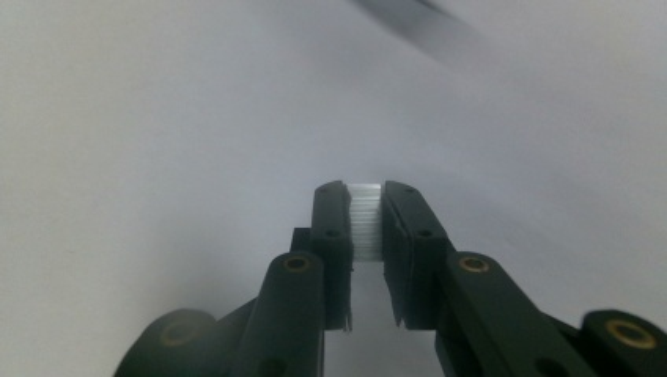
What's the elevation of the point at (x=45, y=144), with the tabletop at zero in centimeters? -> 0.0 centimeters
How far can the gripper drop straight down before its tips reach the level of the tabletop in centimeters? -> 2.4 centimeters
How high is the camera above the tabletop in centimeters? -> 13.4 centimeters
